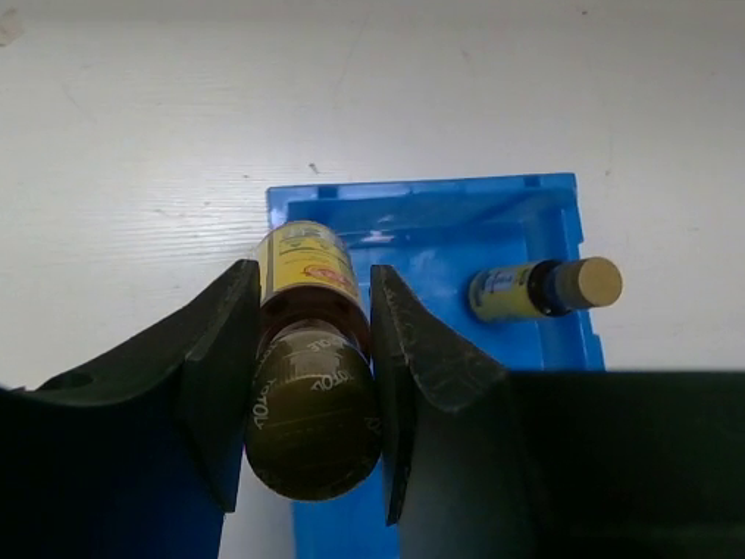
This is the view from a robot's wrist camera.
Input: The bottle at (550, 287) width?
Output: 3.4 cm
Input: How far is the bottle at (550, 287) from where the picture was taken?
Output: 35.1 cm
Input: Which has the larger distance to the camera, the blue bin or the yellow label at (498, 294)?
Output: The blue bin
